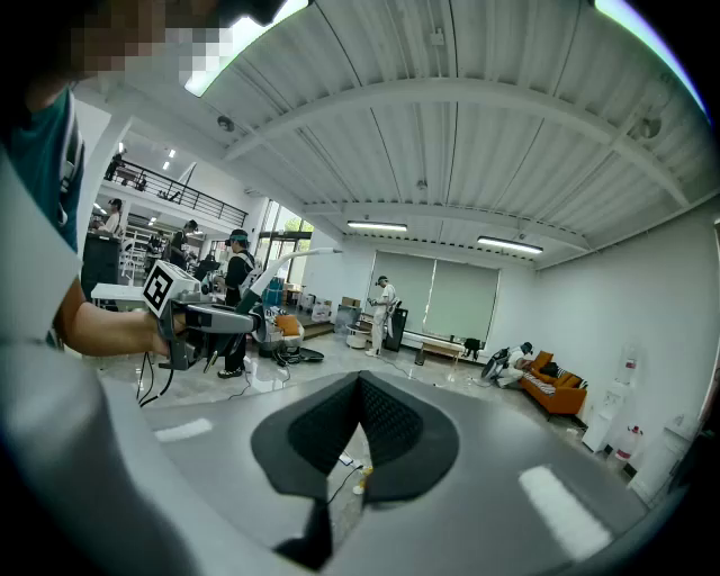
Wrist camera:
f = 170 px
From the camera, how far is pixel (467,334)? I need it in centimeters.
322.5
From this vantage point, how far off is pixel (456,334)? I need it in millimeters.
3309
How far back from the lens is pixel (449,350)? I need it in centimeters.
273.8
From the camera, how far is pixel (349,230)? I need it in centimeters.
377.8
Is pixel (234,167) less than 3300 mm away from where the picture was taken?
yes
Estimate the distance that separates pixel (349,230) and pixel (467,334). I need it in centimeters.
350.8
